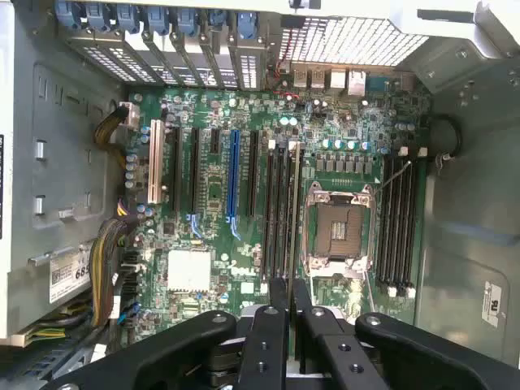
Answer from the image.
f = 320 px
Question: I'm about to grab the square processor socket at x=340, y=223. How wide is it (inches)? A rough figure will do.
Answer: 2 inches

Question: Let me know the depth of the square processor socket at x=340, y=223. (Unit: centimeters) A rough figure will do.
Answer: 34 centimeters

